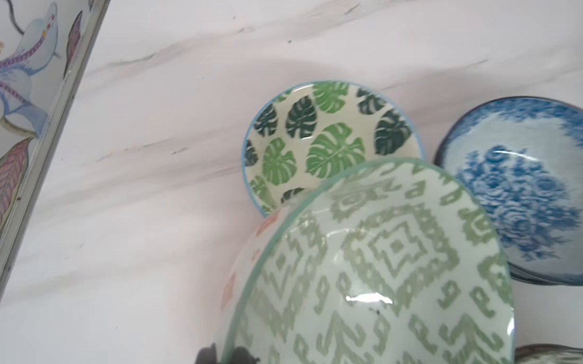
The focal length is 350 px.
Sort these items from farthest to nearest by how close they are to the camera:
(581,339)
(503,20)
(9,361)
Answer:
(503,20)
(581,339)
(9,361)

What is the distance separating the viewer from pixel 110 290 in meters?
0.272

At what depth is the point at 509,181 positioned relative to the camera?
299 millimetres

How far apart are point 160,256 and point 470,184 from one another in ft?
0.813

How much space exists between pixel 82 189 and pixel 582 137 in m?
0.379

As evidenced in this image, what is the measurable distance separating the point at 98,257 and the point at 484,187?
31.0 cm

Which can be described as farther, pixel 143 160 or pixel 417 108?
pixel 417 108

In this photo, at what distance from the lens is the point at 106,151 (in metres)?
0.306

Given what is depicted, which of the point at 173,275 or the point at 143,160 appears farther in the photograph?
the point at 143,160

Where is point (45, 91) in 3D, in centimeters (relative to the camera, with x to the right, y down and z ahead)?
(-27.7, -9.6, 35.1)

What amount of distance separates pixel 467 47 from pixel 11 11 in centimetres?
43.5

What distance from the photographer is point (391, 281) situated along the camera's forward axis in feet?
0.480

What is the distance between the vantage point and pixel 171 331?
0.269 metres

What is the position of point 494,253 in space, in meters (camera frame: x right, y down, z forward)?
(0.068, 0.023, 0.140)

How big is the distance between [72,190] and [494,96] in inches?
15.39

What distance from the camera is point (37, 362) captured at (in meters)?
0.251

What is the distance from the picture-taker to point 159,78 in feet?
1.092

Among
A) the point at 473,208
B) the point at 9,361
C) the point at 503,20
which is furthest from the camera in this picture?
the point at 503,20

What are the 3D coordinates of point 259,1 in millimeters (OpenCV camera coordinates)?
(-37, -179, 370)

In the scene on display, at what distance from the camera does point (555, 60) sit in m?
0.374

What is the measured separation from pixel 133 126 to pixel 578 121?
337 mm

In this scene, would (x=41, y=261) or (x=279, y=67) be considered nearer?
(x=41, y=261)

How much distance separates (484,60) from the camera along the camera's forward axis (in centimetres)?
36.8
